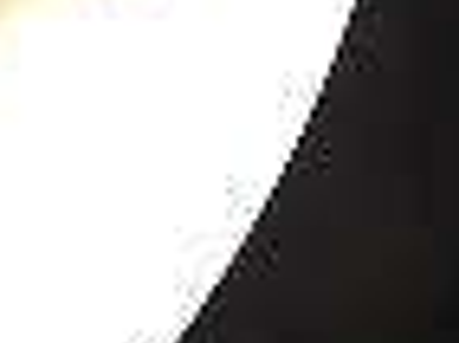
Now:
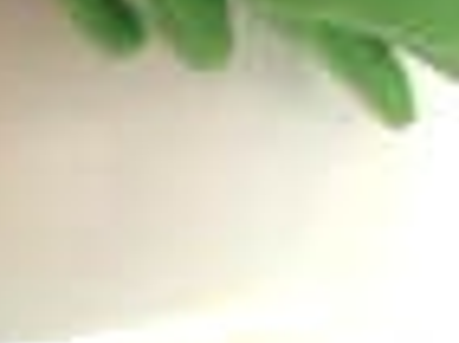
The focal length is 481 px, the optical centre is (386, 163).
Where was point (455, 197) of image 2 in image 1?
[176, 17]
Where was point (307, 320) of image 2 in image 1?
[119, 64]
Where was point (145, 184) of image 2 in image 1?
[61, 12]
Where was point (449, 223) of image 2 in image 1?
[175, 28]
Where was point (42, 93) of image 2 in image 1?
out of view
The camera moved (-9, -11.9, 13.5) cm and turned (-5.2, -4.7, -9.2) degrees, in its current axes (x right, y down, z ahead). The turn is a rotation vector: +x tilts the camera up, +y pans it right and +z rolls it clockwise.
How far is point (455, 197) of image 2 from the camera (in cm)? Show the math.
Same point in image 1: (176, 17)
Lens distortion: too large to triangulate
Depth ≈ 9.8 cm
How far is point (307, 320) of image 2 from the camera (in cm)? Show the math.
Same point in image 1: (119, 64)
Lens distortion: too large to triangulate
Depth ≈ 9.0 cm
